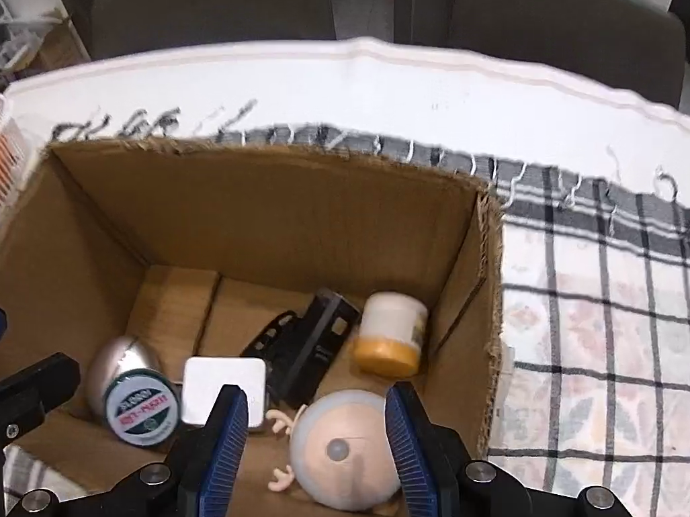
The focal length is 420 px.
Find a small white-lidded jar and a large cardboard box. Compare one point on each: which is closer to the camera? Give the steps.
Small white-lidded jar: pixel (388, 346), depth: about 22.8 cm
Large cardboard box: pixel (179, 246), depth: about 27.1 cm
Compare the depths: 22.8 < 27.1
Closer to the camera: small white-lidded jar
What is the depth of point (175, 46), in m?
0.494
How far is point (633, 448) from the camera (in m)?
0.222
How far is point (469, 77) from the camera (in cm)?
39.9
